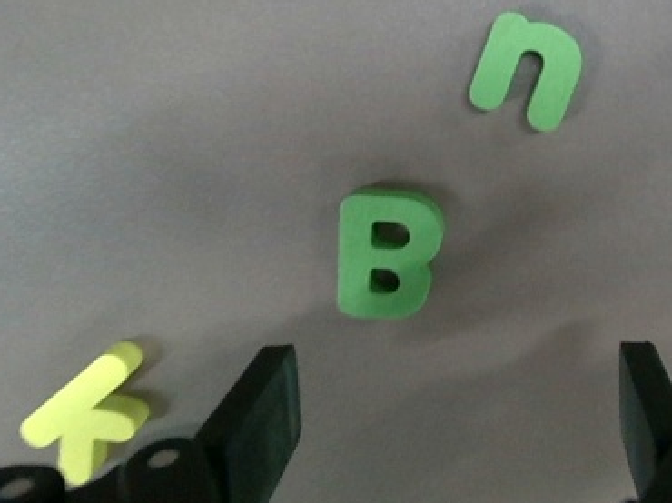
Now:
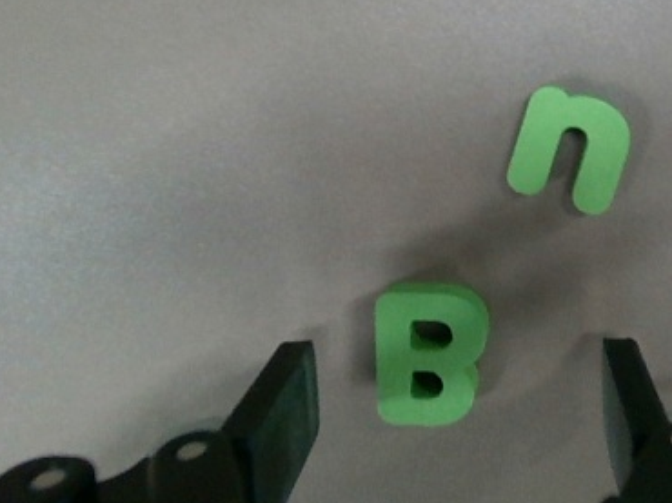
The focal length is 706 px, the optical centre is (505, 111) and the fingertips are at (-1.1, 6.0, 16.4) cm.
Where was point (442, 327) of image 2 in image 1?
[400, 228]
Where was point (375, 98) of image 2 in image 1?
[349, 16]
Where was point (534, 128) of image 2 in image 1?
[496, 49]
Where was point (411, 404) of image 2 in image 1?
[368, 298]
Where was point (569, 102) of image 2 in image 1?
[529, 28]
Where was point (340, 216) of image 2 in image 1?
[310, 125]
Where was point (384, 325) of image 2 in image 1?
[346, 226]
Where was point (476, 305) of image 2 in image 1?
[433, 210]
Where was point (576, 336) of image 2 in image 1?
[522, 244]
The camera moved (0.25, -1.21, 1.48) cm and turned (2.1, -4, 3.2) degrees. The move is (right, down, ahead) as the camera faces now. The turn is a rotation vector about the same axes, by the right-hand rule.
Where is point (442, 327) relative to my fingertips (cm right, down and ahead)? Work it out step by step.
Same point in image 1: (400, 228)
Lens distortion: small
With the camera's turn undone = (400, 228) rotated by (-2.1, 4, -3.2) degrees = (457, 258)
Disparity in y = 258 - 327 = -69 px
Pixels from centre = 258 - 111 = 147 px
Depth = (focal length * move down - pixels from centre * move ahead) / disparity = (706 * (-1.21) - 147 * 1.48) / (-69) = (-854.26 - 217.56) / (-69) = -1071.82 / (-69) = 15.5 cm
Right of the camera = (x - centre x) * depth / focal length = (442 - 505) * 15.5 / 706 = -1.4 cm
Down from the camera = (y - centre y) * depth / focal length = (327 - 111) * 15.5 / 706 = 4.7 cm
Offset = (right, down, depth) - fingertips = (-1.4, 4.7, 15.5) - (-1.1, 6.0, 16.4) = (-0.3, -1.3, -0.9) cm
Would the fingertips close on that exact spot? maybe
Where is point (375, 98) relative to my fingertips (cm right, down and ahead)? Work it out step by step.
Same point in image 1: (349, 16)
Lens distortion: small
With the camera's turn undone = (349, 16) rotated by (-2.1, 4, -3.2) degrees = (396, 51)
Disparity in y = 51 - 98 = -47 px
Pixels from centre = 51 - 111 = -60 px
Depth = (focal length * move down - pixels from centre * move ahead) / disparity = (706 * (-1.21) - (-60) * 1.48) / (-47) = (-854.26 - (-88.8)) / (-47) = -765.46 / (-47) = 16.3 cm
Right of the camera = (x - centre x) * depth / focal length = (375 - 505) * 16.3 / 706 = -3.0 cm
Down from the camera = (y - centre y) * depth / focal length = (98 - 111) * 16.3 / 706 = -0.3 cm
Offset = (right, down, depth) - fingertips = (-3.0, -0.3, 16.3) - (-1.1, 6.0, 16.4) = (-1.9, -6.3, -0.1) cm
Would the fingertips close on that exact spot? no
